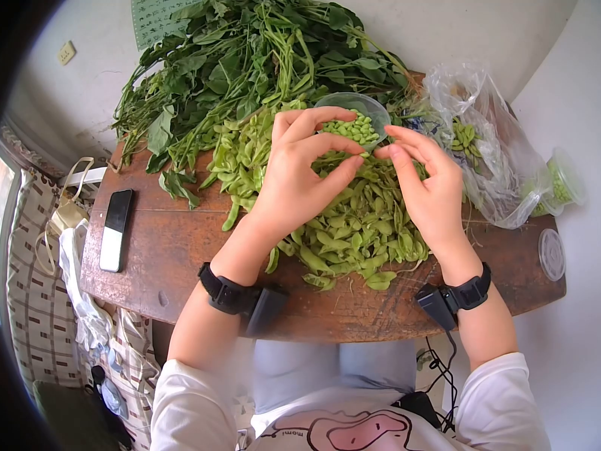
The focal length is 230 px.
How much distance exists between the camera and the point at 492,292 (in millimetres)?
202

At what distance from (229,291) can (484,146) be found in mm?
497

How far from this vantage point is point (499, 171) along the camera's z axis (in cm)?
32.3

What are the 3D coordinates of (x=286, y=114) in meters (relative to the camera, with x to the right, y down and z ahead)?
(-0.017, -0.113, 0.218)

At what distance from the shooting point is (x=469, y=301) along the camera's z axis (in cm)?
20.3

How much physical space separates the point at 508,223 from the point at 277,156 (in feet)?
1.214

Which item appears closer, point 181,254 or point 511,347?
point 511,347

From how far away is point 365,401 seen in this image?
0.981ft

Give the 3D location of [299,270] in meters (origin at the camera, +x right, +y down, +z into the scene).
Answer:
(-0.002, 0.059, 0.304)

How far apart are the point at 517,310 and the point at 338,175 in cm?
39.4

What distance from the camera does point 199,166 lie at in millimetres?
376

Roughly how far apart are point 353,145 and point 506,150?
0.399 m

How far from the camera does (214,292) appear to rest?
0.225m

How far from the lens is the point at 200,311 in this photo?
225 mm

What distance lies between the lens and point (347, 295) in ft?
0.950

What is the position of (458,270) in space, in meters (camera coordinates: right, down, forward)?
(0.173, 0.051, 0.209)

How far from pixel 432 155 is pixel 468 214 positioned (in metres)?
0.199

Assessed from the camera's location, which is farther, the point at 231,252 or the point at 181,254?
the point at 181,254

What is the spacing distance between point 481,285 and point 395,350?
0.974 ft

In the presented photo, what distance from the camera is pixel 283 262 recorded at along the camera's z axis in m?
0.309
